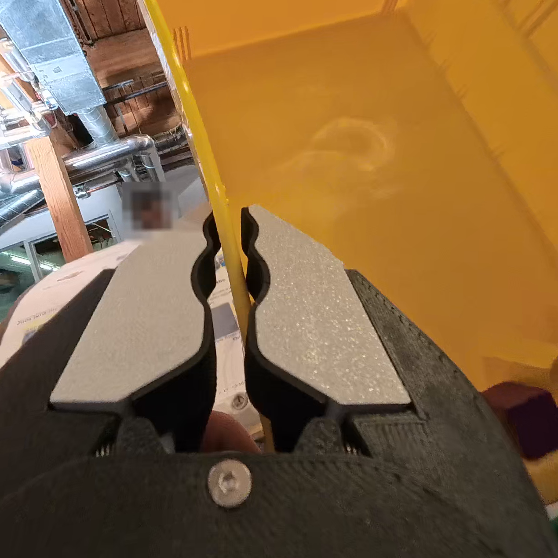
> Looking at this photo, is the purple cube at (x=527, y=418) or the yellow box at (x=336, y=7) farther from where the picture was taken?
The yellow box.
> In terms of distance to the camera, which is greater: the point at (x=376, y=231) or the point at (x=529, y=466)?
The point at (x=376, y=231).
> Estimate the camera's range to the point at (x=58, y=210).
2.452 m.
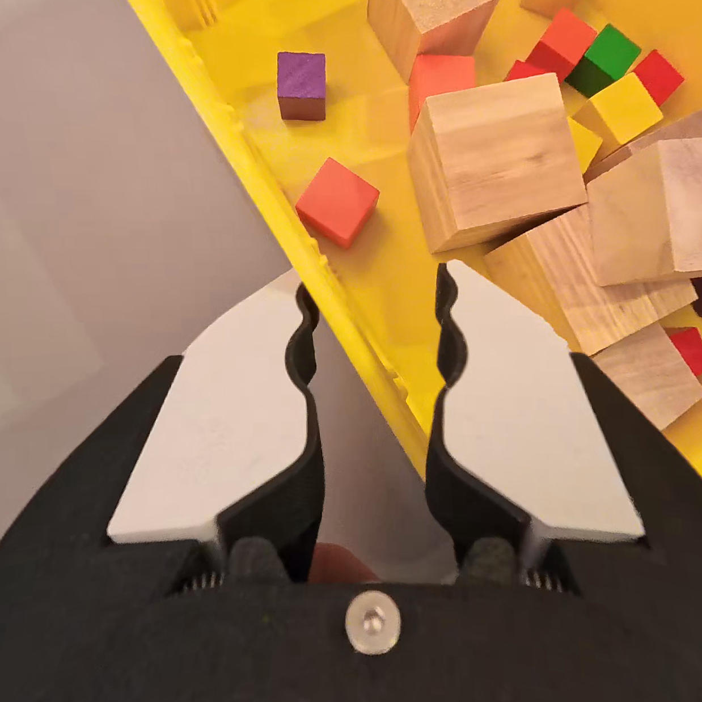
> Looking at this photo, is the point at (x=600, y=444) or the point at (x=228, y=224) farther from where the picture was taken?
The point at (x=228, y=224).
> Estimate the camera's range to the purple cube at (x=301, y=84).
0.184 m.
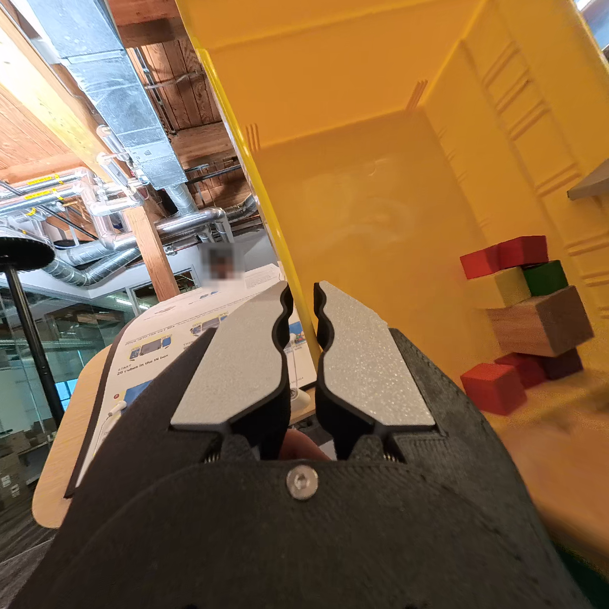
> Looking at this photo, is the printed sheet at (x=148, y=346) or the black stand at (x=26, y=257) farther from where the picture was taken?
The black stand.
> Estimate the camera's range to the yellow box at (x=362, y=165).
0.224 m.
